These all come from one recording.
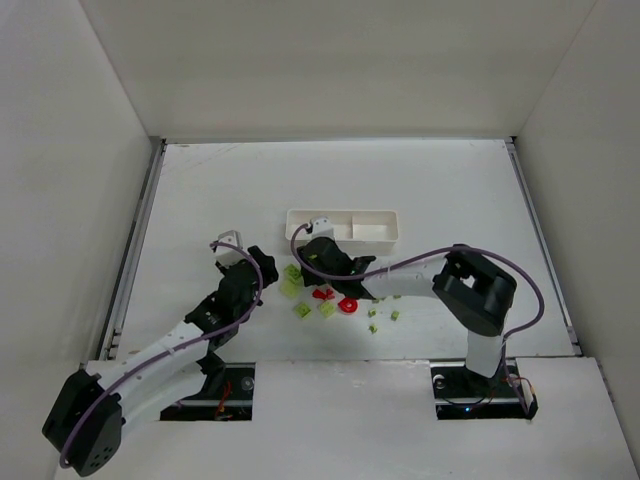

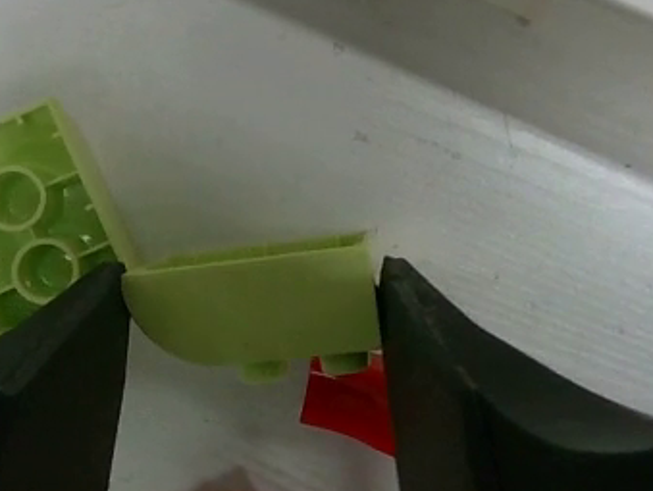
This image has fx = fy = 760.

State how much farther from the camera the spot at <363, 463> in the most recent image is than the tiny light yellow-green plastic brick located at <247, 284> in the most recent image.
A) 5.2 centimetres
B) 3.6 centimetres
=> B
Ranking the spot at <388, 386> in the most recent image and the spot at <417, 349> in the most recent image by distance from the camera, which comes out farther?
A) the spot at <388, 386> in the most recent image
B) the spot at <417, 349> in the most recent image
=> A
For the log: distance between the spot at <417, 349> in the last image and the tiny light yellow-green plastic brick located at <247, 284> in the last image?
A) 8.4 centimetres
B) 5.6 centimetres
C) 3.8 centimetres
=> C
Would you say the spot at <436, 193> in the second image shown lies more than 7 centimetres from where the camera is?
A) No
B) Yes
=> B
